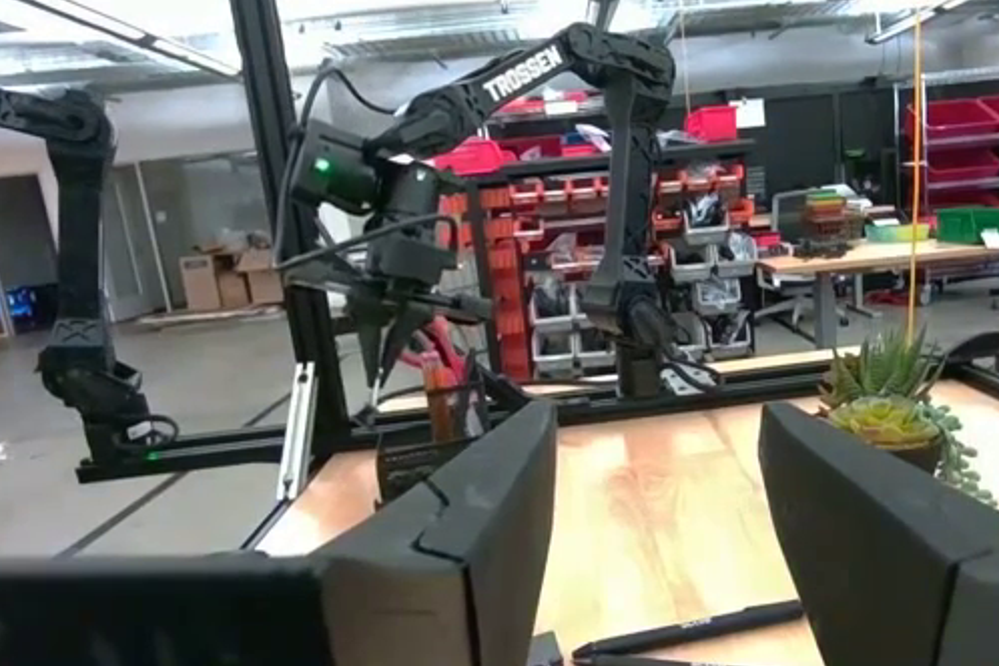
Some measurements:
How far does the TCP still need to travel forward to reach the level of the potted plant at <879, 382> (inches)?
14.2 in
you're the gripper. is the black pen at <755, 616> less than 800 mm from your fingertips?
yes
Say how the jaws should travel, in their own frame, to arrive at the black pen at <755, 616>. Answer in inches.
right: 3.2 in / down: 9.5 in / forward: 7.7 in
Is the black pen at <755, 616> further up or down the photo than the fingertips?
down
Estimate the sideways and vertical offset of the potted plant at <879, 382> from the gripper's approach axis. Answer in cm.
right: 21.0 cm / down: 16.9 cm
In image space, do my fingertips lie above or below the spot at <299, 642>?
above
